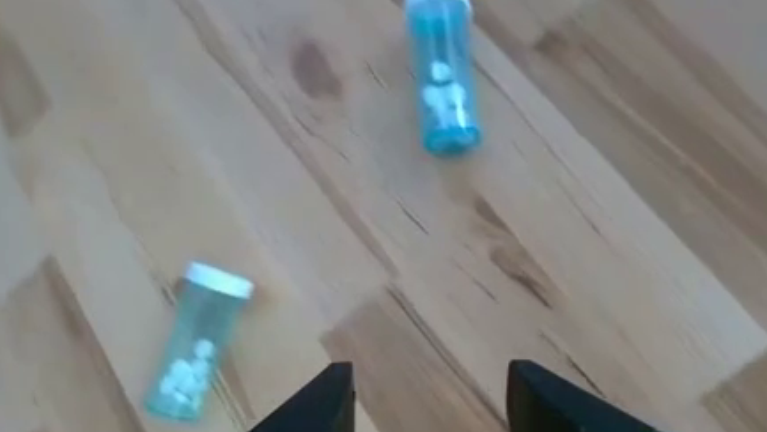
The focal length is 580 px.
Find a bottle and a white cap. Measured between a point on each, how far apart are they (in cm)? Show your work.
Bottle: at (438, 4), depth ≈ 22.1 cm
White cap: at (209, 277), depth ≈ 22.7 cm
Offset in the image plane ≈ 13.9 cm
Depth offset = 22.7 - 22.1 = 0.6 cm
Distance = √(offset in the image plane² + depth offset²) = √(13.9² + 0.6²) = 13.9 cm
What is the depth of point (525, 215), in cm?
22.0
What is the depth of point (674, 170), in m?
0.208
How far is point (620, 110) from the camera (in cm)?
21.7
